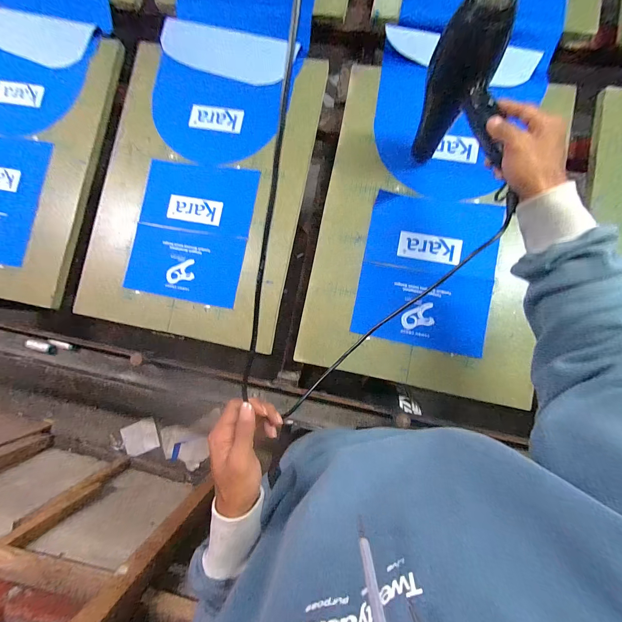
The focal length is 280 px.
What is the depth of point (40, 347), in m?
0.592
